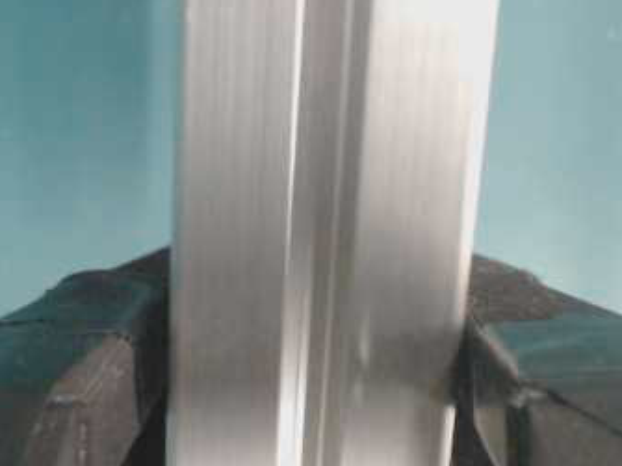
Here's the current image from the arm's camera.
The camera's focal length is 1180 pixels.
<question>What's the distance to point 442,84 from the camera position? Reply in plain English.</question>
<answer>Roughly 110 mm from the viewpoint.</answer>
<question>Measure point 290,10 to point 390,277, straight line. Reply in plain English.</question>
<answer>That's roughly 27 mm.</answer>
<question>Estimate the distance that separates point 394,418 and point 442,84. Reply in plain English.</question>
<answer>That's roughly 34 mm.</answer>
